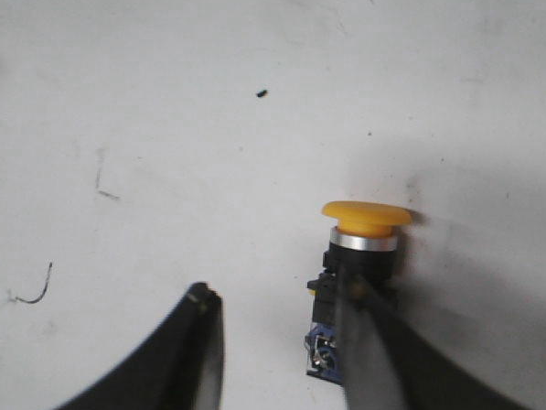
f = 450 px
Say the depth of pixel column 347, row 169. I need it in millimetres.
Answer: 218 mm
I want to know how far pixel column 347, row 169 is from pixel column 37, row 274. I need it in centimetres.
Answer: 21.4 cm
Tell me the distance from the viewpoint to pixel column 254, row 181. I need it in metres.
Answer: 0.236 m
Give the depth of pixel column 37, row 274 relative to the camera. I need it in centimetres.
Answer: 29.7 cm
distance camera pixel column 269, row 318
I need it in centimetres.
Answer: 23.3 cm
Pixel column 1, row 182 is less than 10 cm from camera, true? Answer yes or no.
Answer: no
